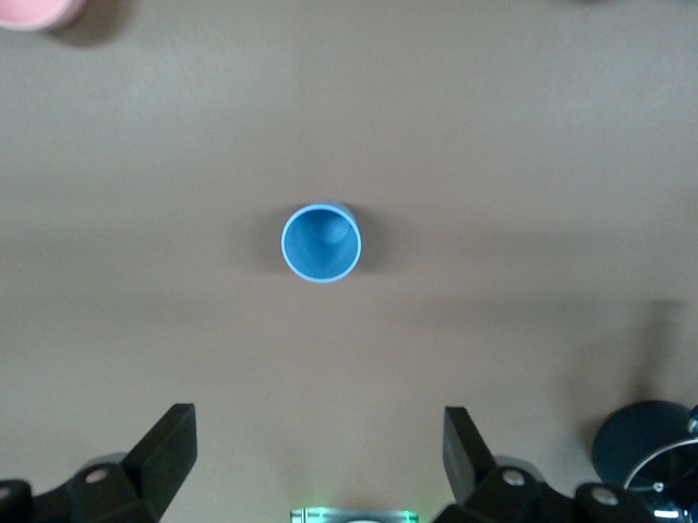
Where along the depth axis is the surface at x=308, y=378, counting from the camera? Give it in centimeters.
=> 58.2 cm.
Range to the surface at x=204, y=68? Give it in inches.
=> 18.5 in.
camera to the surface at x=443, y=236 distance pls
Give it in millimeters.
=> 519 mm.
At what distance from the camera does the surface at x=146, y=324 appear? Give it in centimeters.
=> 56.4 cm.
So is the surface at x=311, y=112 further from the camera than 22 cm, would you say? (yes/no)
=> Yes.
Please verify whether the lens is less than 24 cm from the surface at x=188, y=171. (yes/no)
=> No.
